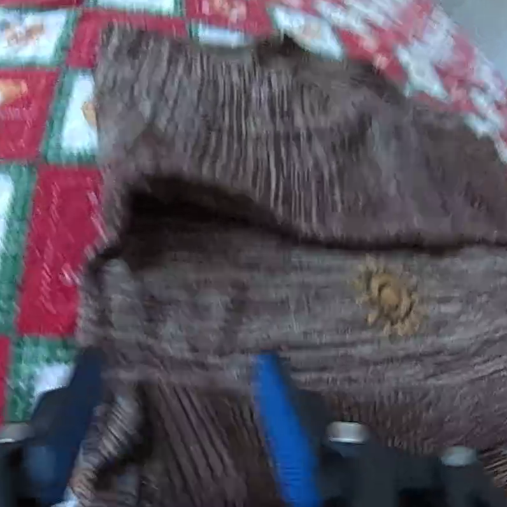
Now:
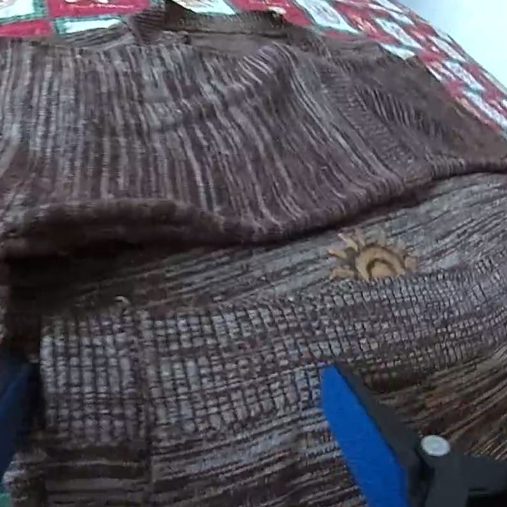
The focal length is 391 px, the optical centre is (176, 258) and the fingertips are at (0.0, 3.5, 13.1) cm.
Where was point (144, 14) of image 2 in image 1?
[264, 39]
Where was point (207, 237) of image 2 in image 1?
[267, 225]
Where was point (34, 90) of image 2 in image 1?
[167, 80]
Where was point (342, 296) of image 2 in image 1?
[350, 301]
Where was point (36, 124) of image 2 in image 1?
[164, 107]
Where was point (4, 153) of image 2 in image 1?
[136, 122]
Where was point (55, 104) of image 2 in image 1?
[181, 96]
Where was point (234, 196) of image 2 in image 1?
[294, 202]
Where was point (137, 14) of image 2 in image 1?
[259, 37]
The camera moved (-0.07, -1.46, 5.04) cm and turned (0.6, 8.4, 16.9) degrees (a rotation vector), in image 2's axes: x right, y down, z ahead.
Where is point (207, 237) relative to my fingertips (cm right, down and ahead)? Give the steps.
Same point in image 1: (267, 225)
Lens distortion: too large to triangulate
Depth by eye ≈ 13.8 cm
Right of the camera = (x − centre x) × depth / focal length = (207 − 176) × 13.8 / 391 = 1.1 cm
Down from the camera = (y − centre y) × depth / focal length = (237 − 258) × 13.8 / 391 = -0.7 cm
Offset = (right, down, depth) − fingertips = (1.1, -0.7, 13.8) − (0.0, 3.5, 13.1) = (1.1, -4.2, 0.7) cm
Would closing now pinch that exact spot? no
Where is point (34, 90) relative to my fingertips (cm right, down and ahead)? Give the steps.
Same point in image 1: (167, 80)
Lens distortion: too large to triangulate
Depth by eye ≈ 16.1 cm
Right of the camera ≈ -6.6 cm
Down from the camera ≈ -7.8 cm
Offset = (right, down, depth) − fingertips = (-6.6, -7.8, 16.1) − (0.0, 3.5, 13.1) = (-6.6, -11.3, 3.0) cm
Would closing now pinch that exact spot? no
